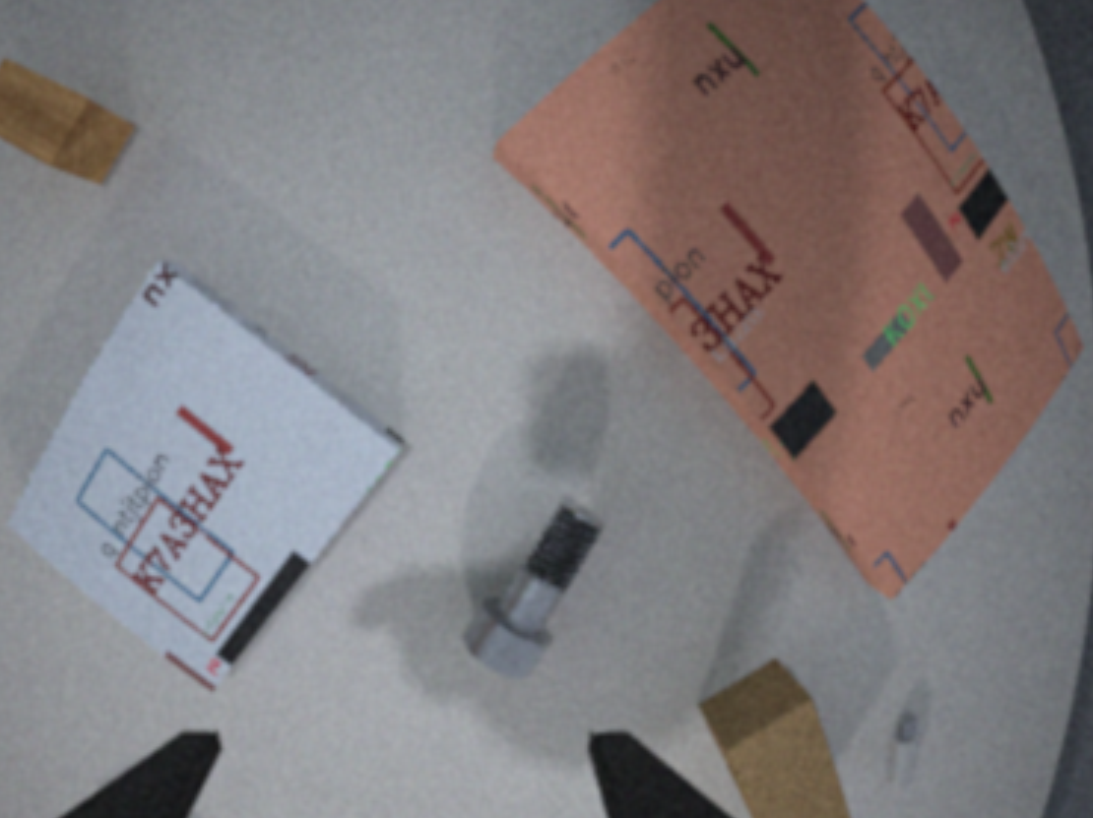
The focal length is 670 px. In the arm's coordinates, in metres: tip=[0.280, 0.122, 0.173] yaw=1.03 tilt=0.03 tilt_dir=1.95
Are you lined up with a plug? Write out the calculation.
Plug: pixel (902, 754)
Spot straight below the gripper: (425, 512)
Offset right in the picture ≈ 0.239 m
Offset up in the picture ≈ -0.136 m
Picture right, in the arm's axes = (cos(yaw), sin(yaw)) = (cos(1.03), sin(1.03)) = (0.515, 0.857)
Picture up, in the arm's axes = (-sin(yaw), cos(yaw)) = (-0.857, 0.515)
Move = offset right × picture right + offset up × picture up = 0.239 × (0.515, 0.857) + (-0.136) × (-0.857, 0.515) = (0.240, 0.135) m
Target = tip + move = (0.280, 0.122) + (0.240, 0.135) = (0.520, 0.257) m
Distance to move = √(0.240² + 0.135²) = 0.275 m
Lined up (within 0.02 m)? 0.275 ≥ 0.02, so no
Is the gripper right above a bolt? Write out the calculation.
Bolt: pixel (533, 597)
Spot straight below the gripper: (425, 512)
Offset right in the picture ≈ 0.038 m
Offset up in the picture ≈ -0.026 m
Picture right, in the arm's axes = (cos(yaw), sin(yaw)) = (cos(1.03), sin(1.03)) = (0.515, 0.857)
Picture up, in the arm's axes = (-sin(yaw), cos(yaw)) = (-0.857, 0.515)
Move = offset right × picture right + offset up × picture up = 0.038 × (0.515, 0.857) + (-0.026) × (-0.857, 0.515) = (0.042, 0.019) m
Target = tip + move = (0.280, 0.122) + (0.042, 0.019) = (0.322, 0.141) m
Distance to move = √(0.042² + 0.019²) = 0.046 m
Lined up (within 0.02 m)? 0.046 ≥ 0.02, so no
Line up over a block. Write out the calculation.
Block: pixel (51, 122)
Spot straight below the gripper: (425, 512)
Offset right in the picture ≈ -0.126 m
Offset up in the picture ≈ 0.153 m
Picture right, in the arm's axes = (cos(yaw), sin(yaw)) = (cos(1.03), sin(1.03)) = (0.515, 0.857)
Picture up, in the arm's axes = (-sin(yaw), cos(yaw)) = (-0.857, 0.515)
Move = offset right × picture right + offset up × picture up = -0.126 × (0.515, 0.857) + 0.153 × (-0.857, 0.515) = (-0.196, -0.029) m
Target = tip + move = (0.280, 0.122) + (-0.196, -0.029) = (0.084, 0.093) m
Distance to move = √((-0.196)² + (-0.029)²) = 0.198 m
Lined up before moving (within 0.02 m)? 0.198 ≥ 0.02, so no
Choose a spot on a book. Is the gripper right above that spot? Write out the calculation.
Book: pixel (810, 240)
Spot straight below the gripper: (425, 512)
Offset right in the picture ≈ 0.143 m
Offset up in the picture ≈ 0.103 m
Picture right, in the arm's axes = (cos(yaw), sin(yaw)) = (cos(1.03), sin(1.03)) = (0.515, 0.857)
Picture up, in the arm's axes = (-sin(yaw), cos(yaw)) = (-0.857, 0.515)
Move = offset right × picture right + offset up × picture up = 0.143 × (0.515, 0.857) + 0.103 × (-0.857, 0.515) = (-0.015, 0.176) m
Target = tip + move = (0.280, 0.122) + (-0.015, 0.176) = (0.265, 0.298) m
Distance to move = √((-0.015)² + 0.176²) = 0.177 m
Lined up (within 0.02 m)? 0.177 ≥ 0.02, so no
